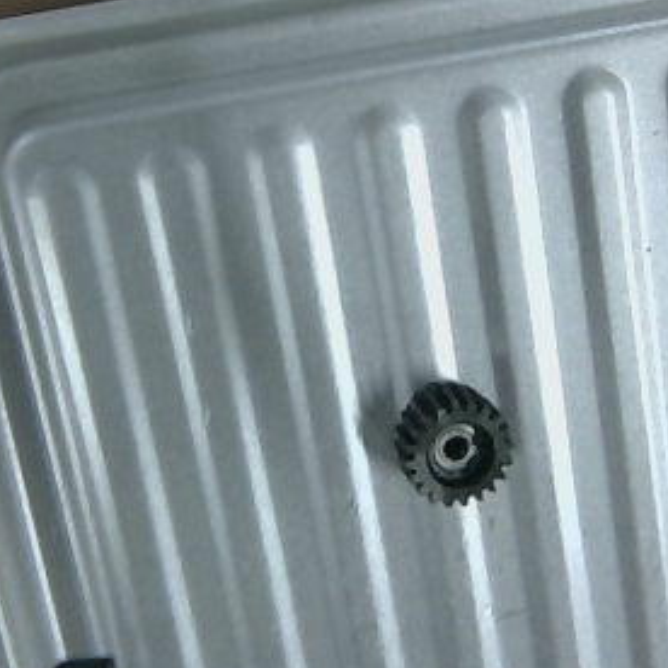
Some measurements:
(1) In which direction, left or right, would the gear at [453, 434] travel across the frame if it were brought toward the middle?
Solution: left
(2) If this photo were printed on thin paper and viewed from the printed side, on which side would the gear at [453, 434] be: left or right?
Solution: right
